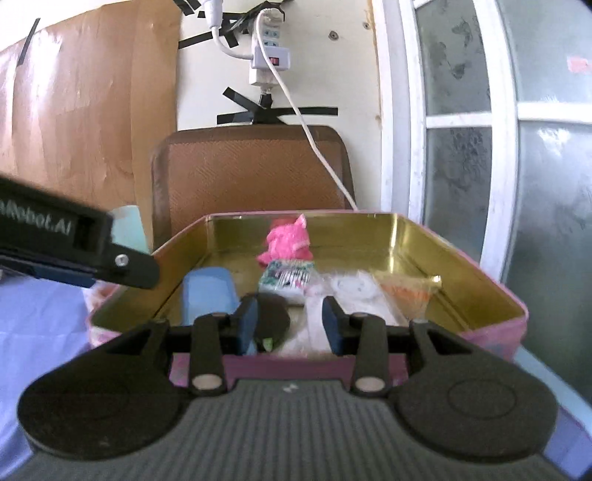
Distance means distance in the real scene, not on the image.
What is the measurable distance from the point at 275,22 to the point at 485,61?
35.5 centimetres

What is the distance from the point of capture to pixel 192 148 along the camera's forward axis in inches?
17.06

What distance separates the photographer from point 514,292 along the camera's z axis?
0.887ft

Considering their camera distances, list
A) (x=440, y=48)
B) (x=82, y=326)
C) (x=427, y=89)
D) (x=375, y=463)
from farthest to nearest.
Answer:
(x=427, y=89) > (x=440, y=48) > (x=82, y=326) > (x=375, y=463)

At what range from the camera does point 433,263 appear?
291mm

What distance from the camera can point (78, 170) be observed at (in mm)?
409

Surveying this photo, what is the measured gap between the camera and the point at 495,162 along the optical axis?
27.0 cm

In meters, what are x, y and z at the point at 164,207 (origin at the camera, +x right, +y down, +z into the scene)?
(-0.212, -0.053, 0.443)

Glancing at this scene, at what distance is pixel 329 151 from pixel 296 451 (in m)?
0.497

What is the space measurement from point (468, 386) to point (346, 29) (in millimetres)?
632

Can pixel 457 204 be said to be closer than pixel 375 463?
No

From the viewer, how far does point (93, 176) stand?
1.383 feet

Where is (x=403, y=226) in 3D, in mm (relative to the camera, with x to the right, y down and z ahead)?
(171, -16, 383)

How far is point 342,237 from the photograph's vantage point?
418 millimetres

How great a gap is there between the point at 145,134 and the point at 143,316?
35.5cm

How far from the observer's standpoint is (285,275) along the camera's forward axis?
0.302m

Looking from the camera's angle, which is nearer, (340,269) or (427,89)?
(340,269)

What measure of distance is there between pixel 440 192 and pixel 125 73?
0.628m

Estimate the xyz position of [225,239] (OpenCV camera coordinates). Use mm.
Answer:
(-94, 3, 418)

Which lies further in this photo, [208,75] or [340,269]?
[208,75]

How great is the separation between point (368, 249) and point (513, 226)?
226 mm

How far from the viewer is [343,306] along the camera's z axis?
0.700 feet

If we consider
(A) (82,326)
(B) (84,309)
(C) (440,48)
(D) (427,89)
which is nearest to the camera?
(A) (82,326)
